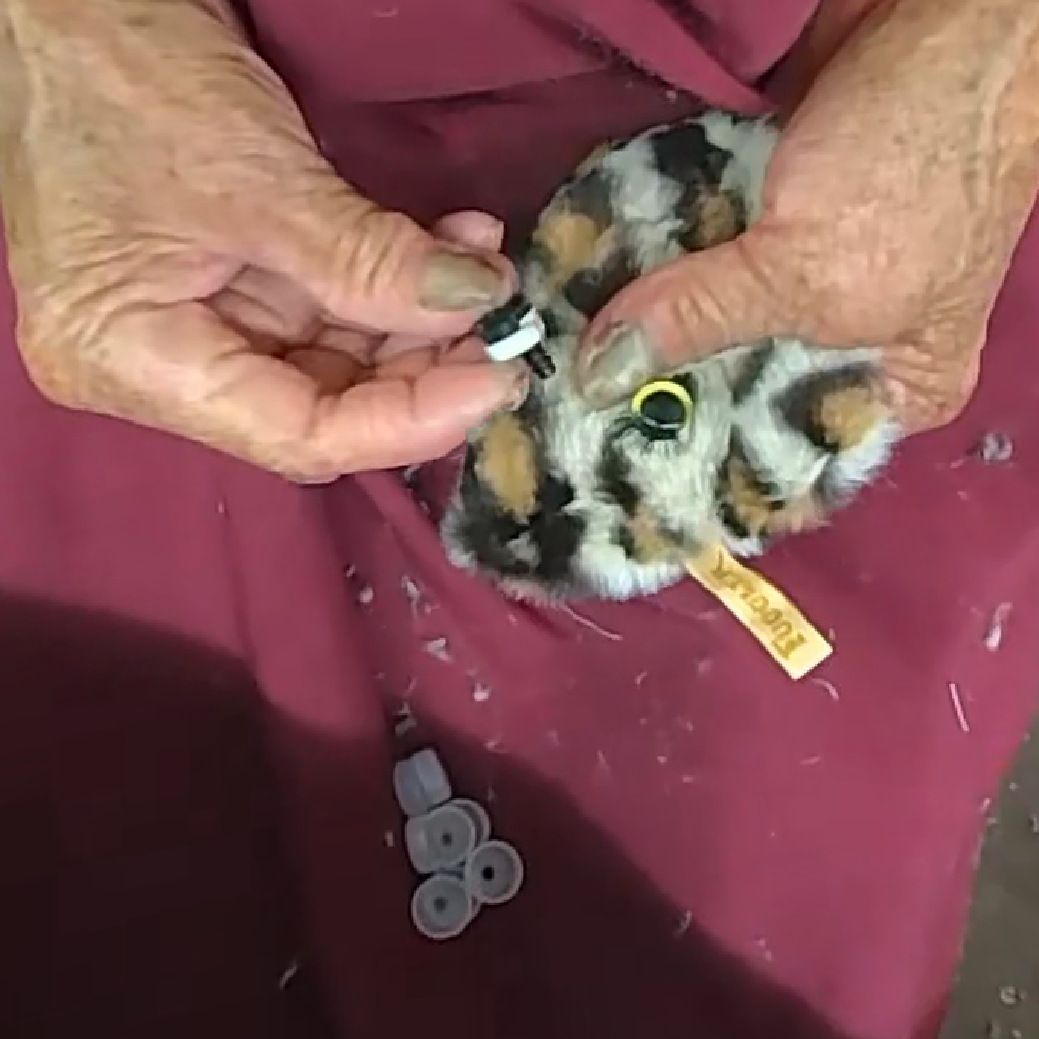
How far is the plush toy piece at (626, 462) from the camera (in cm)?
22.6
